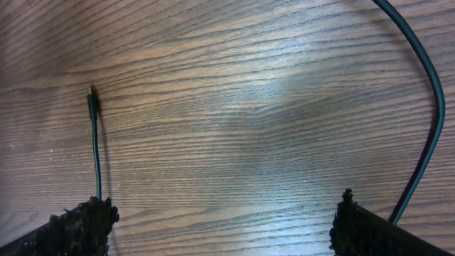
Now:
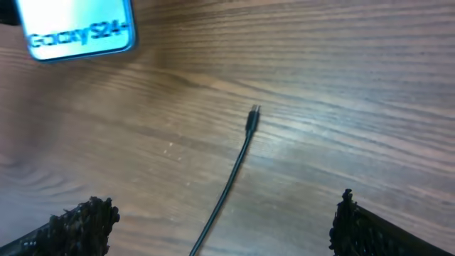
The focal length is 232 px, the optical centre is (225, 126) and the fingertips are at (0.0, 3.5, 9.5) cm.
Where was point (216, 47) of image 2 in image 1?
[36, 45]
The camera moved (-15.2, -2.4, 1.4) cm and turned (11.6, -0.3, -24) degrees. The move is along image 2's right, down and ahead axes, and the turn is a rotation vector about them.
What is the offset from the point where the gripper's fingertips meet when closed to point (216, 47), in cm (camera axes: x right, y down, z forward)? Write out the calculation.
In image 1: (36, 45)
Lens distortion: small
With the camera's turn undone = (36, 45) rotated by (-11.6, 0.3, 24) degrees = (88, 31)
Disparity in x = 88 - 216 = -128 px
Pixels from centre = 88 - 225 = -137 px
Depth = (focal length * move right - pixels from centre * move ahead) / disparity = (232 * (-15.2) - (-137) * 1.4) / (-128) = (-3526.4 - (-191.8)) / (-128) = -3334.6 / (-128) = 26.1 cm
Right of the camera = (x - centre x) * depth / focal length = (216 - 225) * 26.1 / 232 = -1.0 cm
Down from the camera = (y - centre y) * depth / focal length = (47 - 126) * 26.1 / 232 = -8.9 cm
Offset = (right, down, depth) - fingertips = (-1.0, -8.9, 26.1) - (0.0, 3.5, 9.5) = (-1.0, -12.4, 16.6) cm
Is that point where the fingertips would close? no
